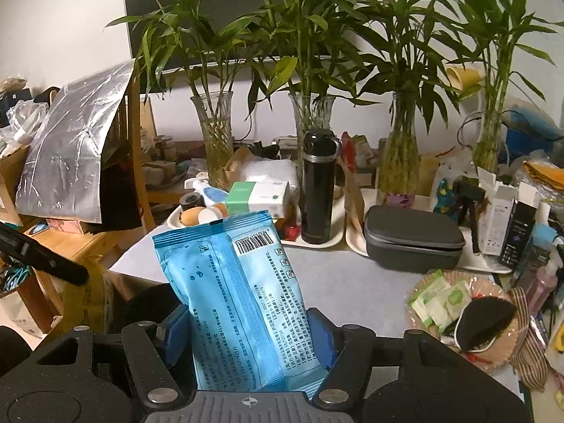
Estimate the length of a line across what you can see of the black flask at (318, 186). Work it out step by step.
True size ≈ 6.2 cm
Opposite edges: (301, 185), (333, 187)
Size in the image = √((333 − 301)² + (187 − 185)²) = 32 px
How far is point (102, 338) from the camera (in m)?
0.084
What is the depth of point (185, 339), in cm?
11.2
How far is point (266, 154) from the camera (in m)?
0.971
